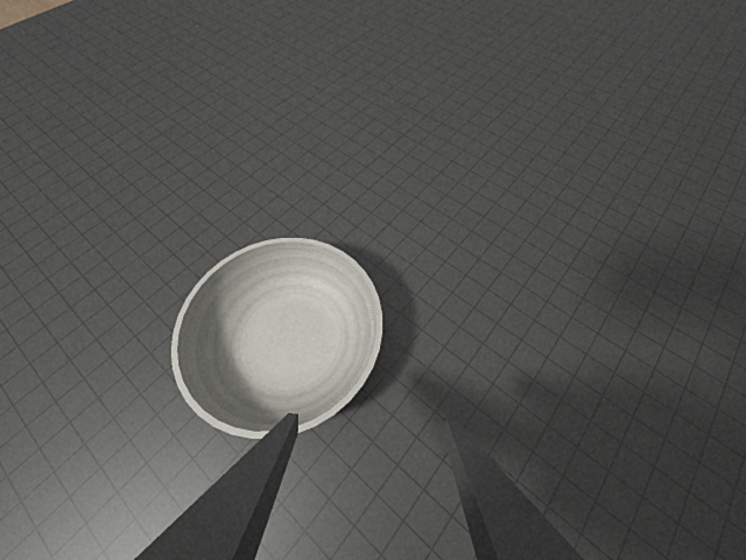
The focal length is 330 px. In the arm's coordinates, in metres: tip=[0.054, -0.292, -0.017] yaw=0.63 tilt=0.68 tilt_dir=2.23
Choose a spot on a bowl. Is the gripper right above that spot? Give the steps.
Bowl: at (276, 336)
Where the gripper would land if lowered vertically: (373, 434)
Error right in the image ≈ -0.061 m
Error up in the image ≈ 0.051 m
Image right, in the arm's axes = (cos(yaw), sin(yaw)) = (cos(0.63), sin(0.63)) = (0.808, 0.589)
Image up, in the arm's axes = (-sin(yaw), cos(yaw)) = (-0.589, 0.808)
Move = error right * image right + error up * image up = -0.061 * (0.808, 0.589) + 0.051 * (-0.589, 0.808) = (-0.079, 0.005) m
Target = tip + move = (0.054, -0.292) + (-0.079, 0.005) = (-0.025, -0.287) m
Length of the move = sqrt((-0.079)^2 + 0.005^2) = 0.079 m
Lined up (within 0.02 m)? 0.079 >= 0.02, so no
